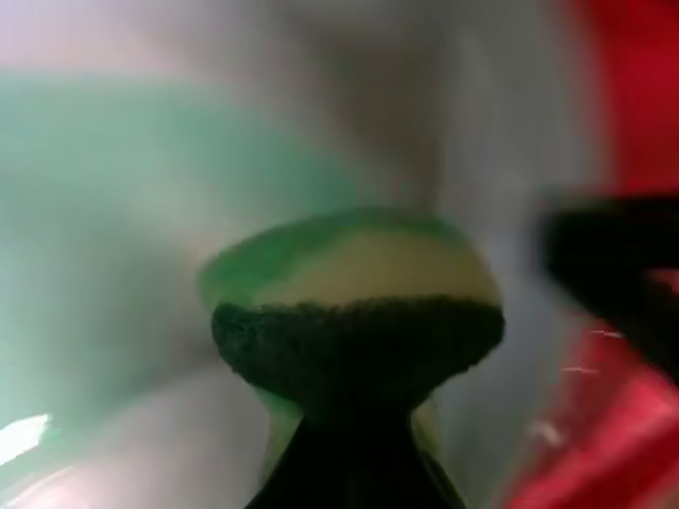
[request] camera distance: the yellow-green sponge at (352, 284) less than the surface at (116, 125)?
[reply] nope
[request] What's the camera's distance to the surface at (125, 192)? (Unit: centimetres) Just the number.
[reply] 7.3
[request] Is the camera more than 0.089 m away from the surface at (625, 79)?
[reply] yep
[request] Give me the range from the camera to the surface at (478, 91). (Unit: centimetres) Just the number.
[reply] 9.6
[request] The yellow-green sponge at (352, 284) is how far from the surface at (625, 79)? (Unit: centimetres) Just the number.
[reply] 9.0
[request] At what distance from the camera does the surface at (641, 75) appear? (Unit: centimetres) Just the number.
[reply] 11.6
